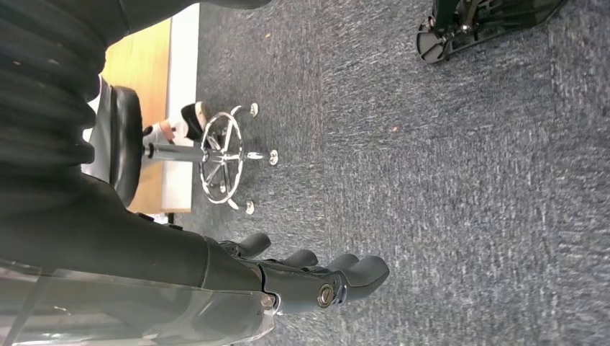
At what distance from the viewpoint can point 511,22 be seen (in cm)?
45.6

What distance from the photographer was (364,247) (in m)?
0.650
